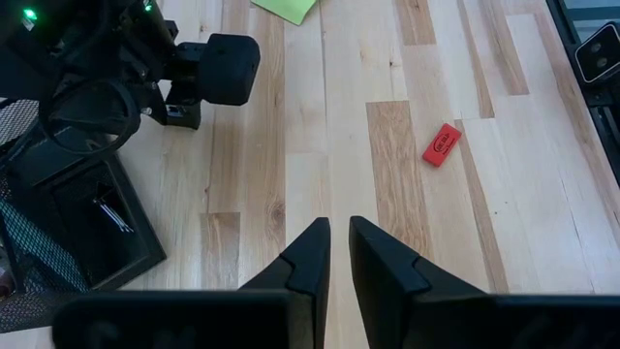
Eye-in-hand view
[INFO] the surface at column 136, row 46 vs the surface at column 577, row 111 farther: the surface at column 577, row 111
[INFO] extra depth of the surface at column 336, row 63 over the surface at column 399, row 278: 294 mm
[INFO] deeper of the surface at column 129, row 39 and the surface at column 399, row 203: the surface at column 399, row 203
[INFO] viewer distance to the surface at column 347, row 212: 298 mm
[INFO] distance from the surface at column 399, row 278 to the surface at column 136, row 46: 225 mm
[INFO] est. distance the surface at column 577, row 111 to the surface at column 336, row 63: 260 mm
[INFO] true distance the surface at column 129, row 39 to the surface at column 347, row 212: 218 mm
